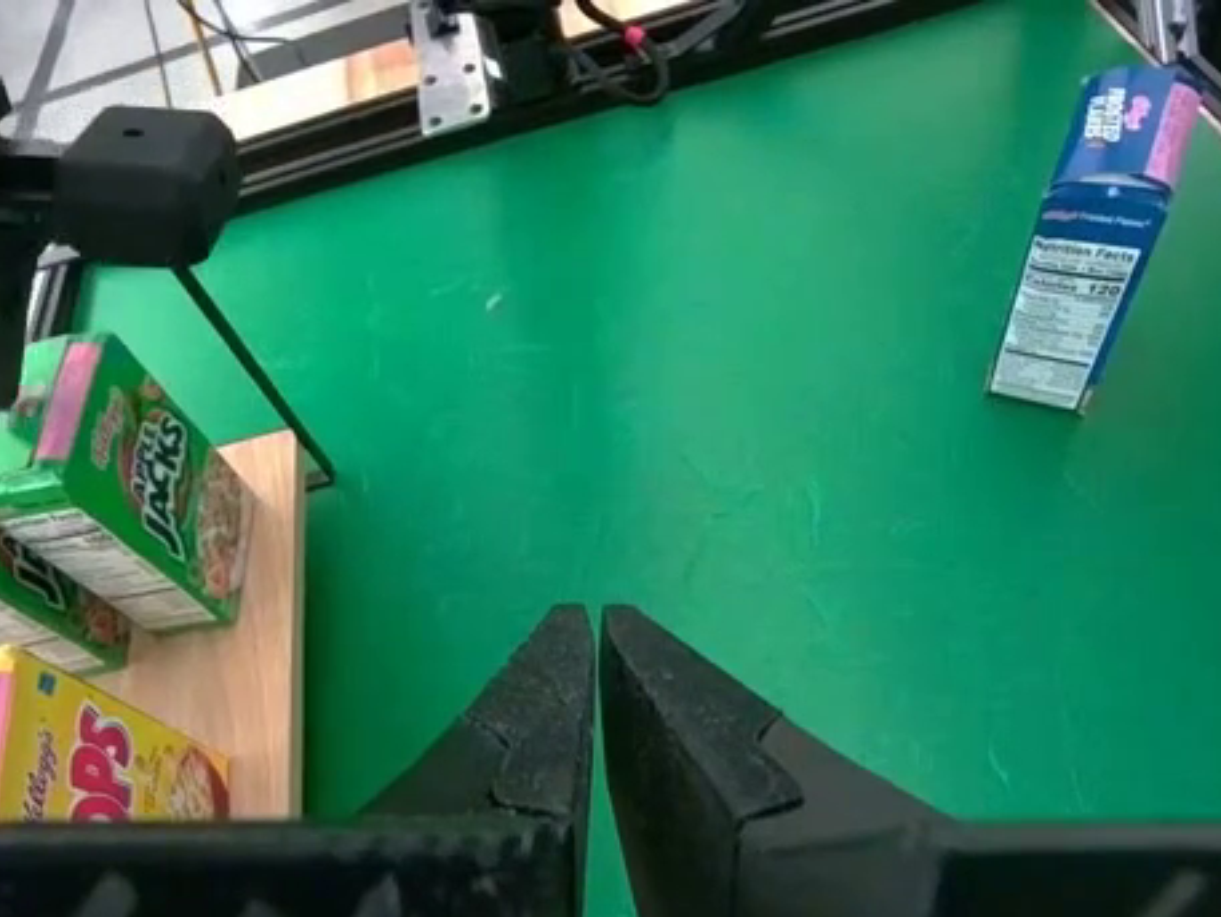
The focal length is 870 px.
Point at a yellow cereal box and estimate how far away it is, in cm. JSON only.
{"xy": [22, 747], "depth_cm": 24.9}
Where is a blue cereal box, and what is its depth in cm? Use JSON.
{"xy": [1115, 175], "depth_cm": 30.8}
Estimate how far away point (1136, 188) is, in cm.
30.4
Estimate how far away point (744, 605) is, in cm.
38.5
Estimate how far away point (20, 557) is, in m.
0.34
